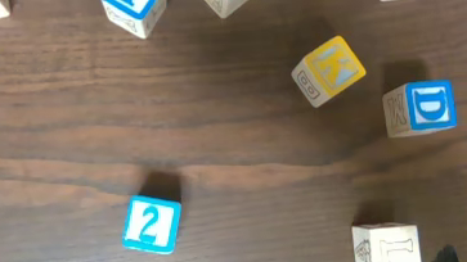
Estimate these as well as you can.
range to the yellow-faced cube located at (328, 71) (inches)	10.2
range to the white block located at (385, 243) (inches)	9.9
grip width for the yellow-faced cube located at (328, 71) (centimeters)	3.8
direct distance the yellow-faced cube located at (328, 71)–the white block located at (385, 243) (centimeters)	11.1
